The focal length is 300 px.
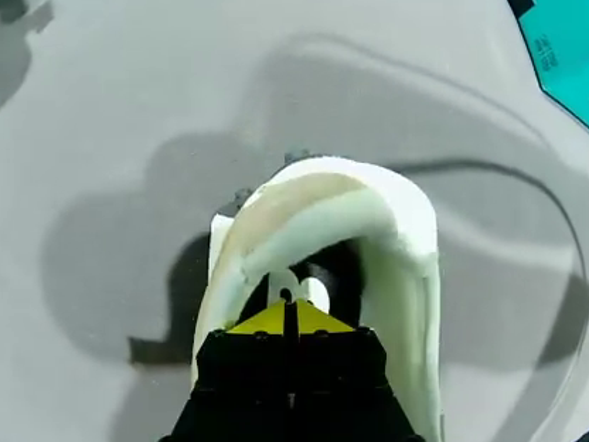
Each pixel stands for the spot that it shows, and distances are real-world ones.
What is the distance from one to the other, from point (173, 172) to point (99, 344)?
118 mm

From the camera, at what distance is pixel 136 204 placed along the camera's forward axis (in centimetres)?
15.8

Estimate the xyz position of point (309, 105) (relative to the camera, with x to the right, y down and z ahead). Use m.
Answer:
(0.010, -0.074, 0.184)

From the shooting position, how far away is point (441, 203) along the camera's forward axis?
0.194 meters

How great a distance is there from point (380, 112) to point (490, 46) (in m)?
0.195

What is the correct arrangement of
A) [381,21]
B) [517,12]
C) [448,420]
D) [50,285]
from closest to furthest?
[50,285] → [448,420] → [381,21] → [517,12]

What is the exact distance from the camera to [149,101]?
0.164m

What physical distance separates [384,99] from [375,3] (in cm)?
10.6

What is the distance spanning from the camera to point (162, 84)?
167 millimetres

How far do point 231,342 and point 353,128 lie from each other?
6.08 inches

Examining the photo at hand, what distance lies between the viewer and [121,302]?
150mm

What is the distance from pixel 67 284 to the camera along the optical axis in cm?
14.3

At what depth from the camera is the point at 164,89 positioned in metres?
0.167

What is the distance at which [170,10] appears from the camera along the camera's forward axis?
0.172 m

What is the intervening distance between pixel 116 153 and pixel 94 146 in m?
0.019

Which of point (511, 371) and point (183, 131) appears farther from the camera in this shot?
point (511, 371)

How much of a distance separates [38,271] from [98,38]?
17.2 centimetres

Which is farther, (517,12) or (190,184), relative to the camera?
(517,12)

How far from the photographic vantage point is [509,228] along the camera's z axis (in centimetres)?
20.7

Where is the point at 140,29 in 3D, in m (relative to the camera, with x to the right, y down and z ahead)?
(-0.114, -0.139, 0.167)

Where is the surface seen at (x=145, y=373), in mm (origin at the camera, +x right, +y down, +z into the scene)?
(-88, 94, 148)

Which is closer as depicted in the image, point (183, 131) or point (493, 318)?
point (183, 131)

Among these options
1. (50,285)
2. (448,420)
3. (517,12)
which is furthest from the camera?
(517,12)
